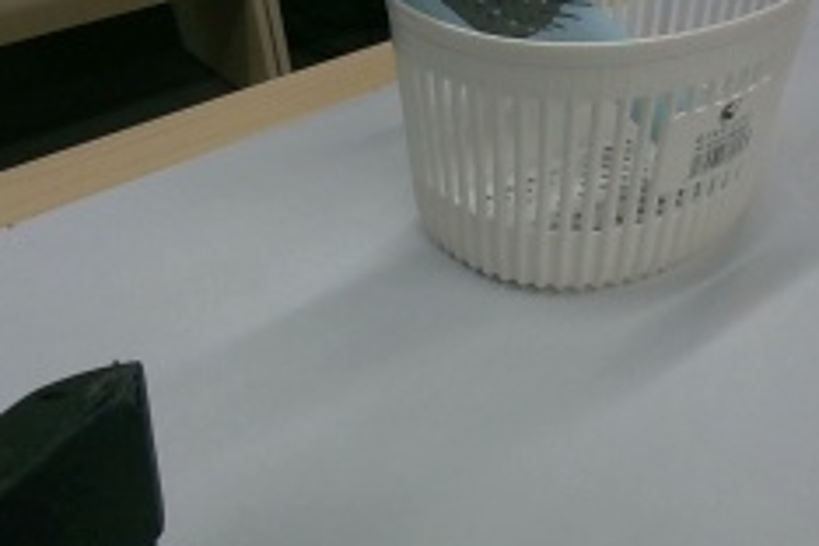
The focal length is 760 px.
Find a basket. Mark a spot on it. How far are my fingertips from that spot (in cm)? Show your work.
Where the fingertips would meet: at (533, 376), depth ≈ 11.2 cm
Basket: at (586, 145), depth ≈ 24.7 cm
Ahead = object depth − fingertip depth = 24.7 − 11.2 = 13.5 cm
Right of the fingertips ≈ 3.0 cm
Down from the fingertips ≈ -6.7 cm
Straight-line distance = √(ahead² + right² + down²) = √(13.5² + 3.0² + (-6.7)²) = 15.4 cm
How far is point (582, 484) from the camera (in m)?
0.23
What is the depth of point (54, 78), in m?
1.98
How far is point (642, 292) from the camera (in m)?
0.30
